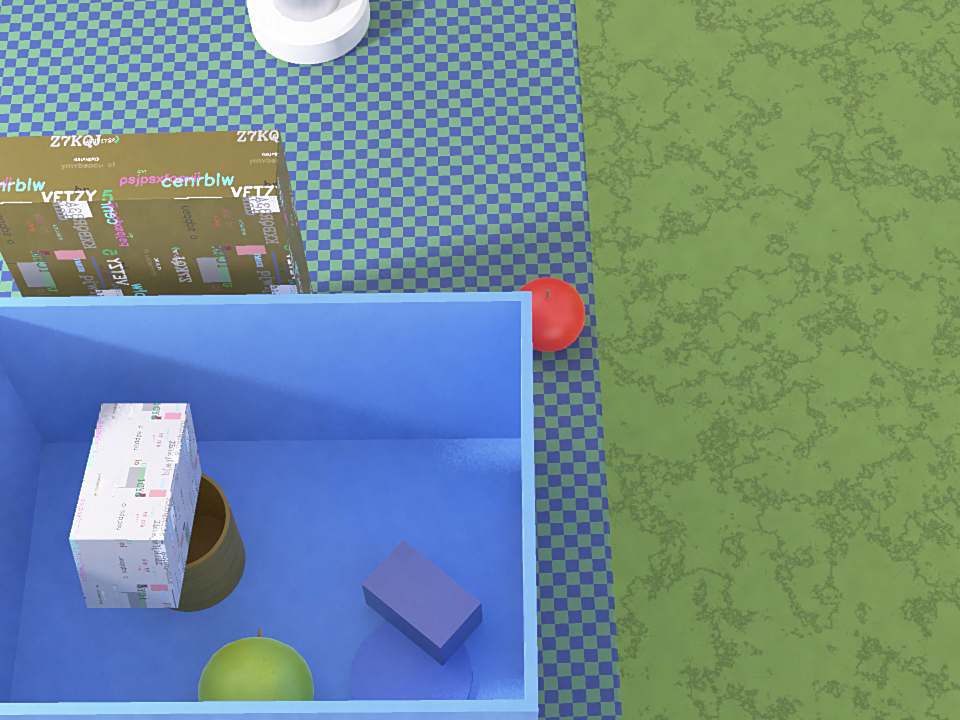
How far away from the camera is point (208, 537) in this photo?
1.37 metres

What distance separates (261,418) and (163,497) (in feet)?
0.65

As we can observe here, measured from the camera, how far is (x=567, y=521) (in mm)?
1381

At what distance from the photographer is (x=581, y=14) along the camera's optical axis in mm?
2470

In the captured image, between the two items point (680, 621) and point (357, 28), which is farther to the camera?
point (680, 621)

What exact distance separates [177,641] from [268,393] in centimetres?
20.0

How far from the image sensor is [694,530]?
6.867 ft

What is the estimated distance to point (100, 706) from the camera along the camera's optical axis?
3.575ft

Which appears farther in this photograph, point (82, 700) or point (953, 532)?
point (953, 532)

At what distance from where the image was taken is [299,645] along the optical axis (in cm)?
133.3

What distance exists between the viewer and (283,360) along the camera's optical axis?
1.30m

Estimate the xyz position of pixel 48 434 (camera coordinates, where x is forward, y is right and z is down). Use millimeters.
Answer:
(1407, -345, 60)

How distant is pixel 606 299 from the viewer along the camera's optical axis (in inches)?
88.49

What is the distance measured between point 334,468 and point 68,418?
212 mm

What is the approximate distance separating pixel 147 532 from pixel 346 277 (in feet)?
1.26

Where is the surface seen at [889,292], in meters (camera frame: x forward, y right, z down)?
(2.243, 0.522, -0.086)

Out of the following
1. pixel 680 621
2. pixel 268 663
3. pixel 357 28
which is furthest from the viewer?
pixel 680 621

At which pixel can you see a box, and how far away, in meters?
(137, 506), 1.190 meters
